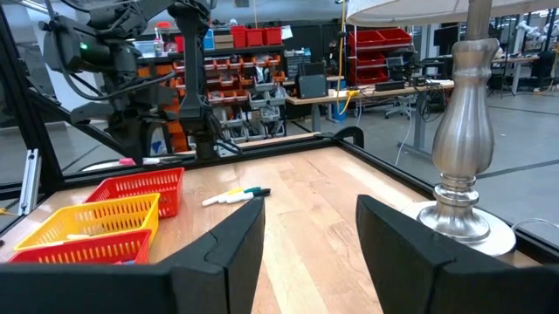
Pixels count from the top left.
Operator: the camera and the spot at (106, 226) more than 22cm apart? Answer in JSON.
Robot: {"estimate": true}
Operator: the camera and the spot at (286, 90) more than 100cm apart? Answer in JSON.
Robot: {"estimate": true}
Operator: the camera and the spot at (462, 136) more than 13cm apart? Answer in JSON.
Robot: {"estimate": true}
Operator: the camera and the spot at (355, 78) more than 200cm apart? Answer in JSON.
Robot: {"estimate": true}
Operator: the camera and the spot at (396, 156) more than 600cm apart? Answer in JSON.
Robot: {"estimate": false}
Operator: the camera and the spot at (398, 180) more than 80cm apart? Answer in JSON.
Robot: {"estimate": false}
